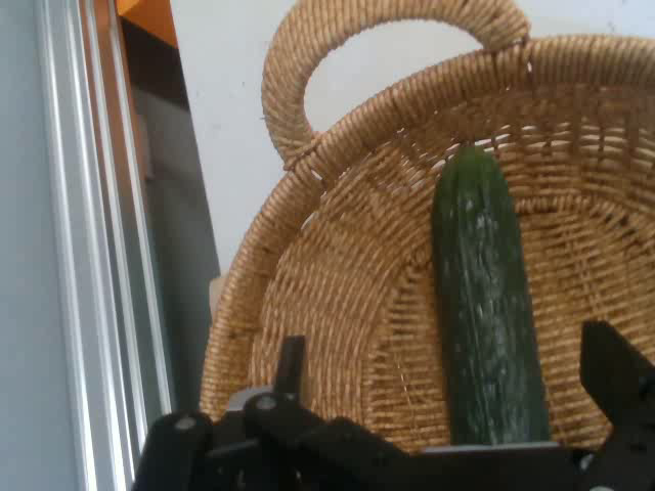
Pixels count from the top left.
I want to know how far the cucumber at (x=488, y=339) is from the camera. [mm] I'd say 217 mm.
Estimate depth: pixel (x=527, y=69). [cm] It's about 23.3 cm away.
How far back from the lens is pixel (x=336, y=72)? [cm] Maybe 35.1 cm.
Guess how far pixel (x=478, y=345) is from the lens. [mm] Close to 218 mm.
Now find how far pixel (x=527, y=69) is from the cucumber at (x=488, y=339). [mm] My estimate is 102 mm.
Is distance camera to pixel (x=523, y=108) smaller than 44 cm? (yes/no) Yes
